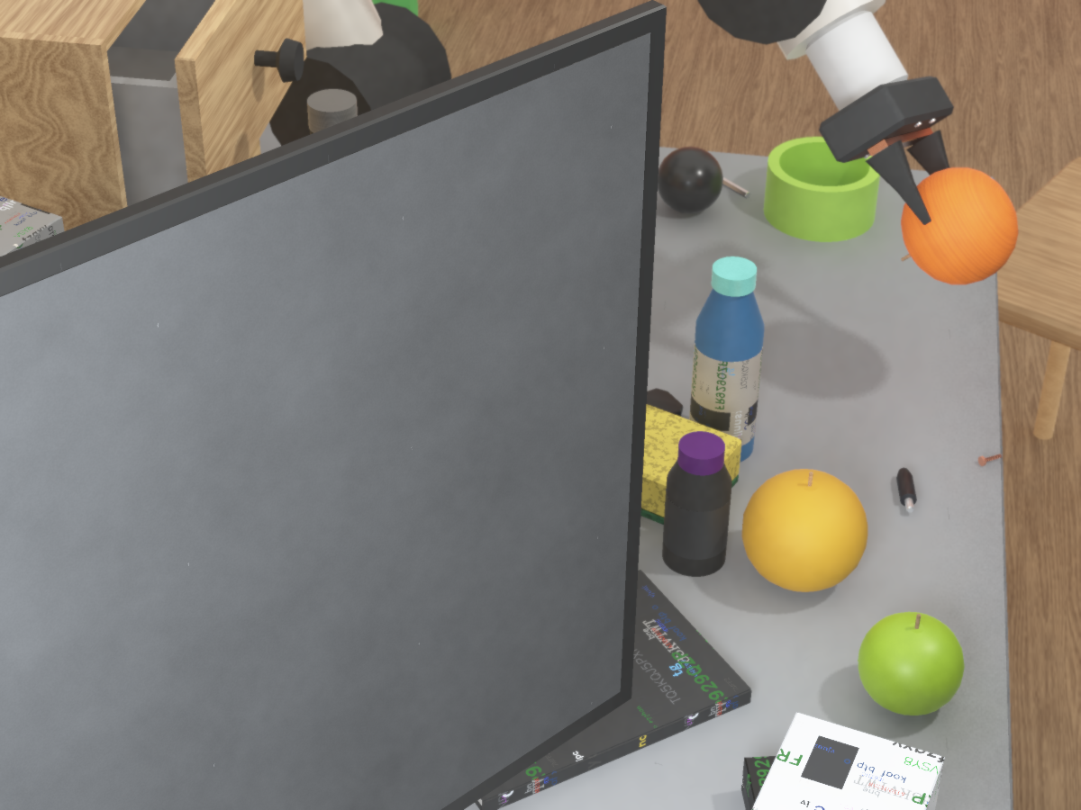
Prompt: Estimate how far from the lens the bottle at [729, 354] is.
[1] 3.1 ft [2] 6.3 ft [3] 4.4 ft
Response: [3] 4.4 ft

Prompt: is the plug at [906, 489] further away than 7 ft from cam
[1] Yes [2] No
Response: [2] No

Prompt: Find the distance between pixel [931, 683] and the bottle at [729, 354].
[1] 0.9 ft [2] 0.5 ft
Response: [1] 0.9 ft

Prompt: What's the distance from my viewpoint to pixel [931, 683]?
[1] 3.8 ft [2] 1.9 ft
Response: [1] 3.8 ft

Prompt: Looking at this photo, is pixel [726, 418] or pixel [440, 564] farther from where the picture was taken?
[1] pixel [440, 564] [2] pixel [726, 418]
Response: [2] pixel [726, 418]

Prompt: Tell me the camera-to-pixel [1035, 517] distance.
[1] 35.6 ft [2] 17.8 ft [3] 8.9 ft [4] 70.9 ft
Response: [3] 8.9 ft

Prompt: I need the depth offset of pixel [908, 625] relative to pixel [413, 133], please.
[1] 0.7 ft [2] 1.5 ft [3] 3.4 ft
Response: [2] 1.5 ft

